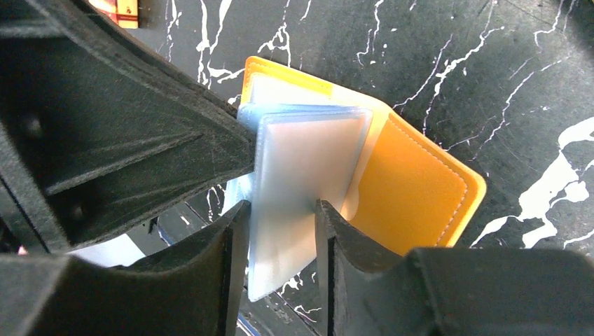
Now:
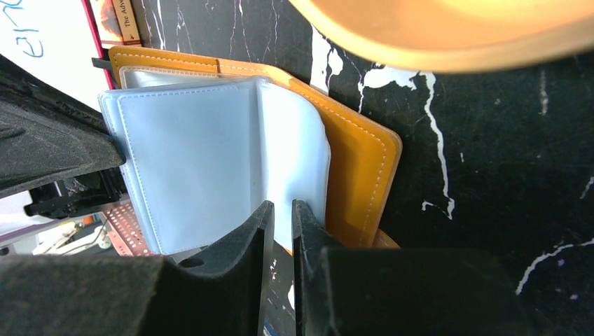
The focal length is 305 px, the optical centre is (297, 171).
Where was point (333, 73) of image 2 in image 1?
[567, 198]
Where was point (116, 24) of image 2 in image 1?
out of view
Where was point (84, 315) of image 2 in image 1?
on the gripper
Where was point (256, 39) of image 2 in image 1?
[450, 126]
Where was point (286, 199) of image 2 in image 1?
hidden
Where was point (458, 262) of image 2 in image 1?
on the gripper
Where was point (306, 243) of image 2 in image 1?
on the gripper
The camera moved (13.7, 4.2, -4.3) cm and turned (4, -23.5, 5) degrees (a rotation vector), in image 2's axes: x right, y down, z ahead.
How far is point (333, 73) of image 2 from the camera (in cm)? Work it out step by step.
In image 1: (567, 198)
Lens distortion: small
Corrected for the turn = (567, 198) rotated by (-4, 23.5, -5) degrees = (962, 199)
Parallax in x = 962 - 333 = 629 px
Pixels from centre = 962 - 297 = 665 px
Depth = (focal length * move right - pixels from centre * move ahead) / parallax = (305 * 13.7 - 665 * (-4.3)) / 629 = (4178.5 - (-2859.5)) / 629 = 7038 / 629 = 11.2 cm
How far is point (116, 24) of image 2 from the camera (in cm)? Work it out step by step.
In image 1: out of view, so can't triangulate
Estimated depth ≈ 30.2 cm
